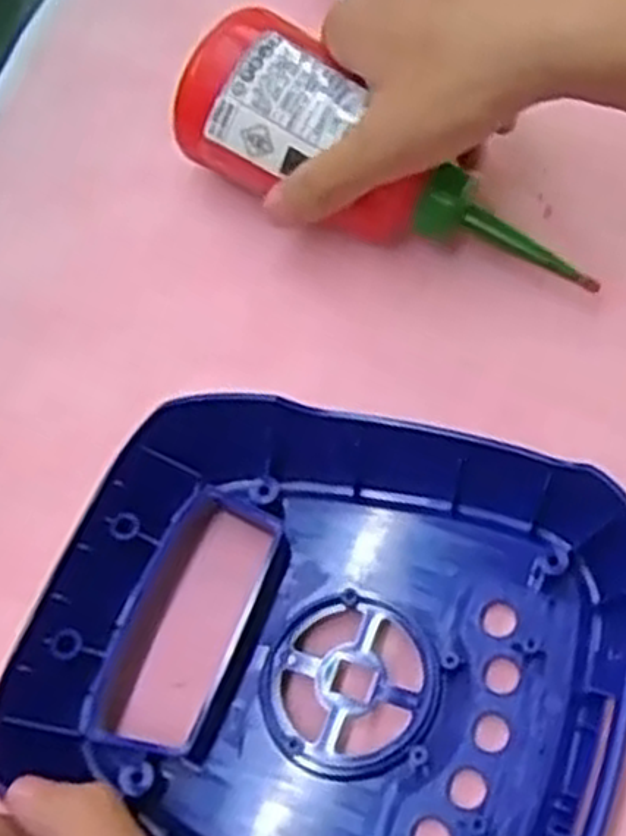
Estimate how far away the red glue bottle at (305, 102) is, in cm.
40.2
